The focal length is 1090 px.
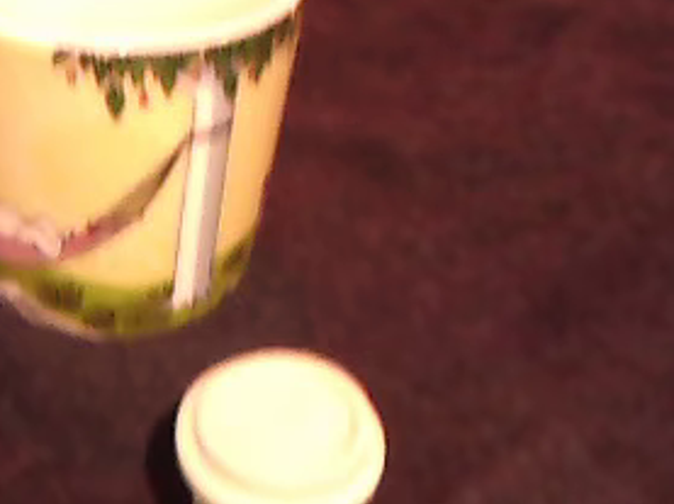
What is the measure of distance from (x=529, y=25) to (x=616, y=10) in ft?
0.13

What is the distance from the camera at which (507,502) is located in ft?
0.76

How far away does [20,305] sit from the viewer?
0.25 meters

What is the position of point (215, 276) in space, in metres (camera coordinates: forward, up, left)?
(0.252, -0.006, 0.028)

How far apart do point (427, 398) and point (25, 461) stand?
0.09 m

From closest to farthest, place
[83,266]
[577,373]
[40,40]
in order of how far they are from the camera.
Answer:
[40,40] → [83,266] → [577,373]

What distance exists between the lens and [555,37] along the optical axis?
378 millimetres

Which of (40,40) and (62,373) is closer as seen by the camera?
(40,40)

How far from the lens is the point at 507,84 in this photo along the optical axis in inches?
13.83

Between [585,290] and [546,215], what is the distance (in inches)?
1.14

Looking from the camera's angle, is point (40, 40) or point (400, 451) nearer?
point (40, 40)

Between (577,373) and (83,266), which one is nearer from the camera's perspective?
(83,266)

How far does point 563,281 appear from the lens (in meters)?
0.29

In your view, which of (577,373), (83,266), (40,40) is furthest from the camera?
(577,373)

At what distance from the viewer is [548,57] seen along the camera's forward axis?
36.7cm

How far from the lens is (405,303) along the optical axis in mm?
272

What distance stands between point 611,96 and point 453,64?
5.0 centimetres

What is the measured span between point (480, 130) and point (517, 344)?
86 mm

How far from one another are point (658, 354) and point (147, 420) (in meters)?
0.12

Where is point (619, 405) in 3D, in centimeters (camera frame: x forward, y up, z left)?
(25.6, -3.5, -6.5)

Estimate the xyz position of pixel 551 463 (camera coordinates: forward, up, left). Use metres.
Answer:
(0.240, -0.046, -0.046)

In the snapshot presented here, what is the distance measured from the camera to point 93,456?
0.734 ft

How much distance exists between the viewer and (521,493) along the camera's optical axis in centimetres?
23.3
